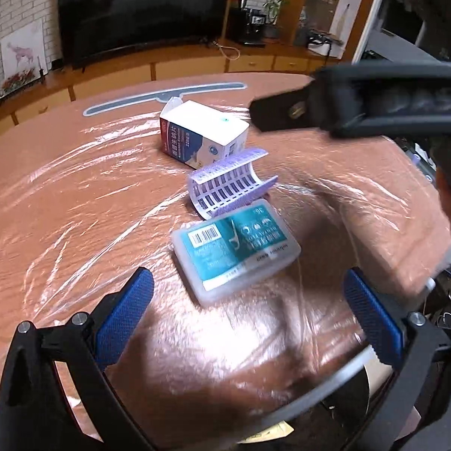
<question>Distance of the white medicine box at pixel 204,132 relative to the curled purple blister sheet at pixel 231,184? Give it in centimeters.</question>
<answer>5.5</answer>
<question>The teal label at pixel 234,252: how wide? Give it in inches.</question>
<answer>1.6</answer>
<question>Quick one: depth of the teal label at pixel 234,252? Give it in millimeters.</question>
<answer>155</answer>
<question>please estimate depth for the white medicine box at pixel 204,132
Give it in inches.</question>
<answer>7.9</answer>
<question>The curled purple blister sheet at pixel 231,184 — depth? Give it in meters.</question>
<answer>0.207</answer>
